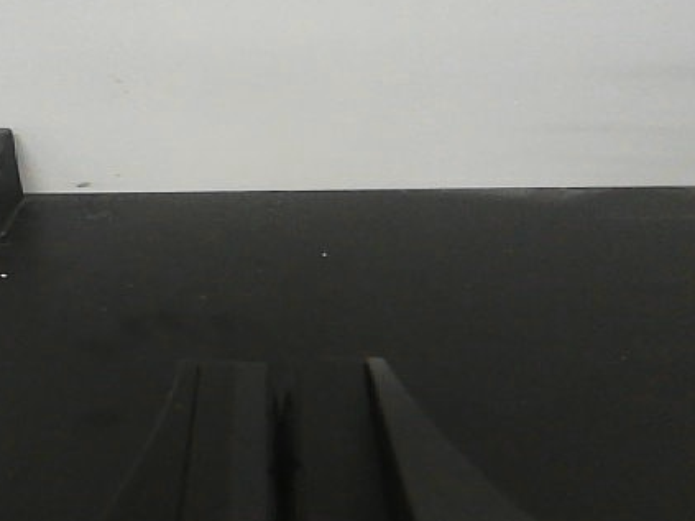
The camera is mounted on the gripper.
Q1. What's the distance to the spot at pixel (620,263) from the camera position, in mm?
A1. 695 mm

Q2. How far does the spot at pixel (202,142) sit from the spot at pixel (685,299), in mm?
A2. 431 mm

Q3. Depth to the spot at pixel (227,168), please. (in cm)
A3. 77.5 cm

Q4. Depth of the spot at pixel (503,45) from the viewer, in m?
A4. 0.745 m

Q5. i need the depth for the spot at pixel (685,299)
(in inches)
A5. 25.7 in

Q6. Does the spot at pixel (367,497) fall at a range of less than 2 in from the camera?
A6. no

